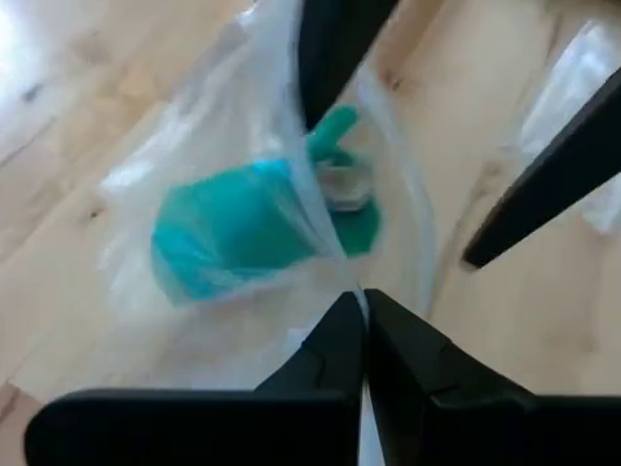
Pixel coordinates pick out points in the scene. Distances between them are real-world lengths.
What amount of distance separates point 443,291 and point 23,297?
235 mm

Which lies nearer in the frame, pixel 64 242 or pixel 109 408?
pixel 109 408

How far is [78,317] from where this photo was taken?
0.733 feet

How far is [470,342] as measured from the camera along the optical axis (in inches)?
9.41

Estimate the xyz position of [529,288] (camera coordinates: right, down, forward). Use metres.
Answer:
(0.137, 0.034, 0.257)

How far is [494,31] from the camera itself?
0.356m

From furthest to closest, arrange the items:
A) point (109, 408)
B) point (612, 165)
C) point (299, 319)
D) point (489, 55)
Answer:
point (489, 55), point (299, 319), point (612, 165), point (109, 408)

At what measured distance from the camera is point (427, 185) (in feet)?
0.922

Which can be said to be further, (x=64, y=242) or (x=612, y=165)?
(x=64, y=242)

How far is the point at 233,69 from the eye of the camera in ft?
0.995

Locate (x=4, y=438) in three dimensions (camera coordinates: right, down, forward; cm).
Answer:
(-14.4, 9.7, 19.7)

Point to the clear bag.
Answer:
(225, 168)

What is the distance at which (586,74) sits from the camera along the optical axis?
330 millimetres

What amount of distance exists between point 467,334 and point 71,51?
326mm

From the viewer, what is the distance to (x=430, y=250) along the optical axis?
26.1cm

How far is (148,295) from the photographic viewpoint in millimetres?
232

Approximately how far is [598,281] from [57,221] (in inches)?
13.19

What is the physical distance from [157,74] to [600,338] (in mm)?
338
